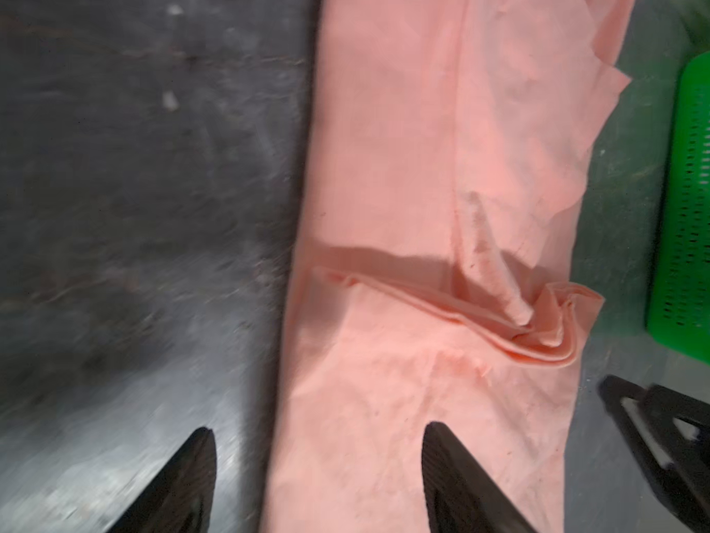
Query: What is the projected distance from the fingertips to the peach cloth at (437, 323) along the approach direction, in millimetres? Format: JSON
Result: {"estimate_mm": 54}
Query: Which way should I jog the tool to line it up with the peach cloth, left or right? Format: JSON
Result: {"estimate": "right"}
